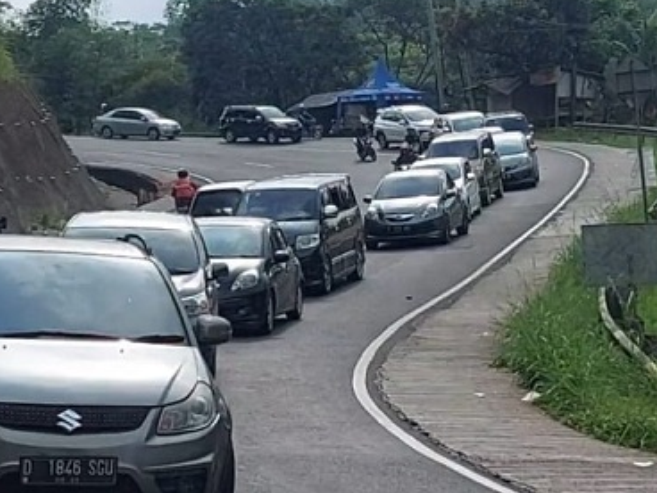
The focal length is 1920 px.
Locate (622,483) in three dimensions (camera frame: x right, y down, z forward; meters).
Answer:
(2.12, 1.71, 13.89)

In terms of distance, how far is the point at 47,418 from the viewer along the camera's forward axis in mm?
10014

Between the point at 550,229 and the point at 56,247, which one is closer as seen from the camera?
the point at 56,247

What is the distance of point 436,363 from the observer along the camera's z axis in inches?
859

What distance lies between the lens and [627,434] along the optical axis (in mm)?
16087

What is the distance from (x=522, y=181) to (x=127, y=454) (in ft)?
146

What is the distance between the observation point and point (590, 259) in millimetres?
19475

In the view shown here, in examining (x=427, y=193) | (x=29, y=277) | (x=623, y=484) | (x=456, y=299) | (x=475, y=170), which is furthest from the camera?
(x=475, y=170)

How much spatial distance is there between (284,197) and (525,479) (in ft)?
59.2

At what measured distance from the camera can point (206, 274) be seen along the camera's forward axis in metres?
21.4

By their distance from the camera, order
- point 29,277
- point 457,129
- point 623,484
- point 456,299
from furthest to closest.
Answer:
point 457,129, point 456,299, point 623,484, point 29,277

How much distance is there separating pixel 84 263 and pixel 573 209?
3544cm

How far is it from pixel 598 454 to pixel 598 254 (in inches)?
175

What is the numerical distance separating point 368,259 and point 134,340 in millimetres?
25961

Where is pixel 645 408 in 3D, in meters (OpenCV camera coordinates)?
(2.80, 1.43, 16.94)

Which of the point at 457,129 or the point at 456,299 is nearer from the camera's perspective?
the point at 456,299

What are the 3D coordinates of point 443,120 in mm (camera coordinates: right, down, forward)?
(3940, -4305, 65606)

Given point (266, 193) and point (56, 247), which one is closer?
point (56, 247)

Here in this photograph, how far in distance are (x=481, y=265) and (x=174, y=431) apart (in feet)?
82.2

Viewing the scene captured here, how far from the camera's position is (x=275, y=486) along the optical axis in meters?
12.8

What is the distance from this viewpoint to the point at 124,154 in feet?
239

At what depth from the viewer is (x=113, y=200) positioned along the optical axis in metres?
58.1

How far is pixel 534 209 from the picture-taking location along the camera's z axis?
47058 millimetres
